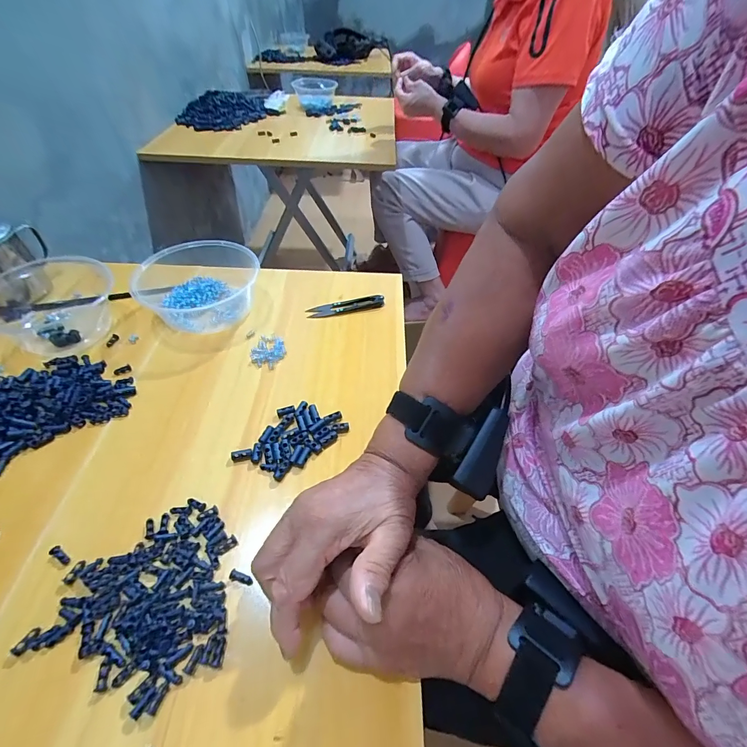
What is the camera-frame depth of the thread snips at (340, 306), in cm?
49.5
